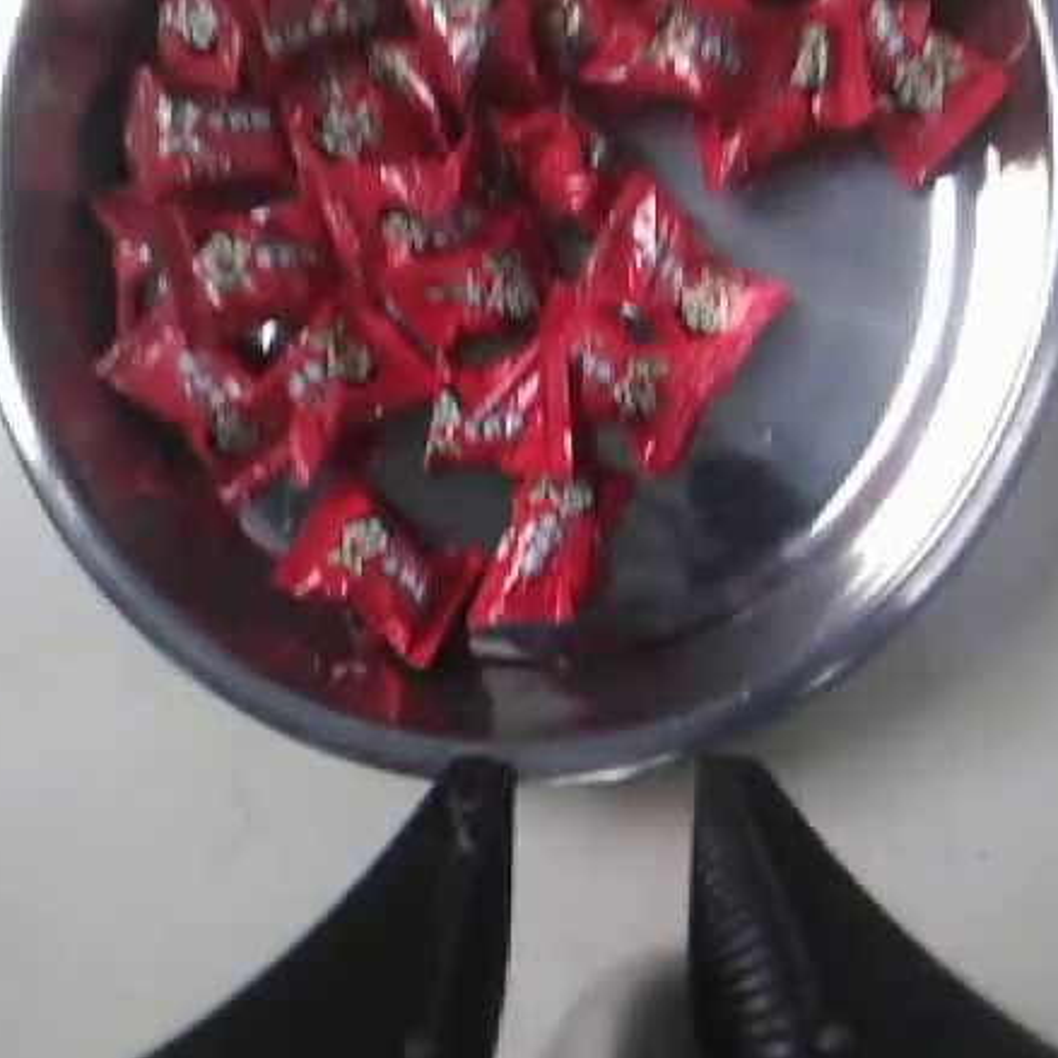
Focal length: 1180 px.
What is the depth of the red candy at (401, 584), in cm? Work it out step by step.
Physical span ≈ 4.0 cm
Edge pixels: (303, 528), (456, 615)
Span in pixels = √((456 - 303)² + (615 - 528)²) = 176 px
Depth = focal length · physical span / span in pixels = 1180 · 4.0 / 176 = 26.8 cm
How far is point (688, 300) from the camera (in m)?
0.253
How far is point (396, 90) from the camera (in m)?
0.258
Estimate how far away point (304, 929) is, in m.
0.286
